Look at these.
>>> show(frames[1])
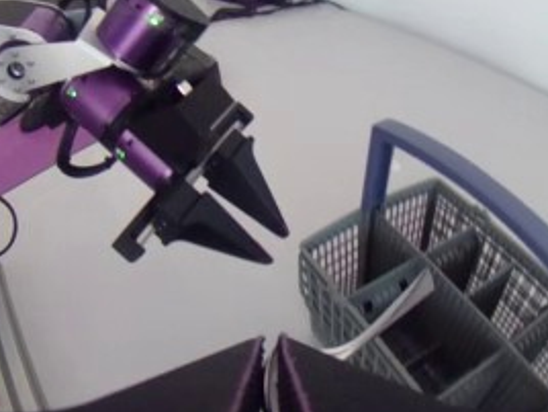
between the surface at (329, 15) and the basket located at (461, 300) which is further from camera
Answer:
Of the surface at (329, 15) and the basket located at (461, 300), the one farther from the camera is the surface at (329, 15).
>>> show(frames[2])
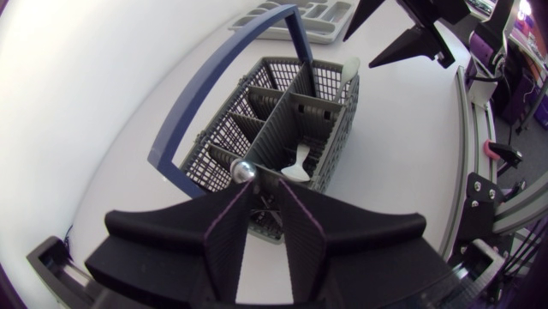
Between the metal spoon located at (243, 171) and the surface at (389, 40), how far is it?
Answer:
Measured in 3D, the distance from the surface at (389, 40) to the metal spoon located at (243, 171) is 50.8 cm.
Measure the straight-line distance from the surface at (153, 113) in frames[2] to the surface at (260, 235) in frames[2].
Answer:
The distance from the surface at (153, 113) in frames[2] to the surface at (260, 235) in frames[2] is 54.0 cm.
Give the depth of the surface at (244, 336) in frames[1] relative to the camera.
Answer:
In camera coordinates, the surface at (244, 336) in frames[1] has a depth of 44.4 cm.
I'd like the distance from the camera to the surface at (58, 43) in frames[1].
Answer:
The distance between the lens and the surface at (58, 43) in frames[1] is 28.2 cm.
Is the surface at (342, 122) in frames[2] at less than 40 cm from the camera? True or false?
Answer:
True.
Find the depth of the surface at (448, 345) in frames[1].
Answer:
From the look of it, the surface at (448, 345) in frames[1] is 35.5 cm from the camera.
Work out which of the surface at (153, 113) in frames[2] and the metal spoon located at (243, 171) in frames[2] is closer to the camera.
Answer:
Of the surface at (153, 113) in frames[2] and the metal spoon located at (243, 171) in frames[2], the lower depth value goes to the metal spoon located at (243, 171) in frames[2].
